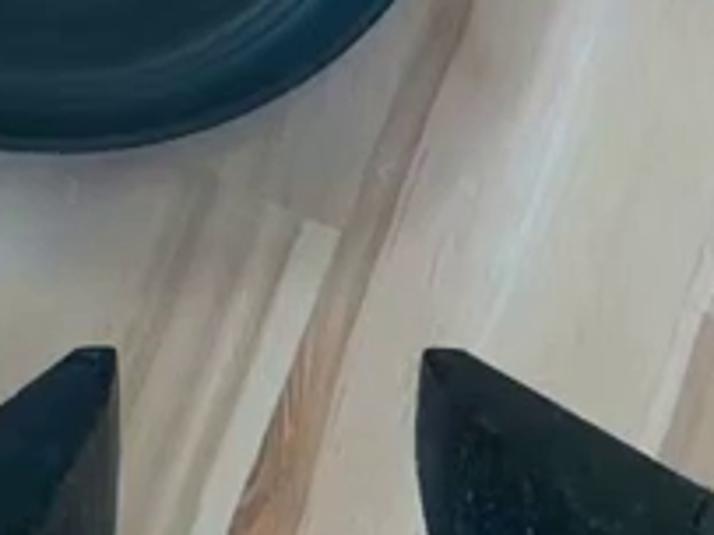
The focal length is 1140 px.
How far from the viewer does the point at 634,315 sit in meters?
0.296

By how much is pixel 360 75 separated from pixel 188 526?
112 mm

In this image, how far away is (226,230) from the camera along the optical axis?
10.29 inches

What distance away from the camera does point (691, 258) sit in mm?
302

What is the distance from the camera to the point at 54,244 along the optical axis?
0.248 metres

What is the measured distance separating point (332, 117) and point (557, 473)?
0.197 metres

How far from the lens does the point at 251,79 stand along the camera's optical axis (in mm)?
245

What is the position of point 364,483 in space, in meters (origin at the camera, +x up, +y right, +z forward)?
(-0.049, 0.000, 0.269)

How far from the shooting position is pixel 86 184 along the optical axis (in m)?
0.251

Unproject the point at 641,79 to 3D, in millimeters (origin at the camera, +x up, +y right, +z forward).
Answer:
(48, 71, 301)

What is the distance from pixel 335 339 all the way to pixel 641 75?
0.348 ft

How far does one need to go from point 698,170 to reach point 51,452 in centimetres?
25.3

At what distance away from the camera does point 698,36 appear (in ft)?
1.008

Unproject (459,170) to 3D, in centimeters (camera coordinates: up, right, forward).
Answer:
(2.4, 2.3, 28.2)

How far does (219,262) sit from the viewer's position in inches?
10.25

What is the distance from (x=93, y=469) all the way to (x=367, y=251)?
0.632 ft

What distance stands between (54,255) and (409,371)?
0.087 meters

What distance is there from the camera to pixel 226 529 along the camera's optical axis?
0.257 m
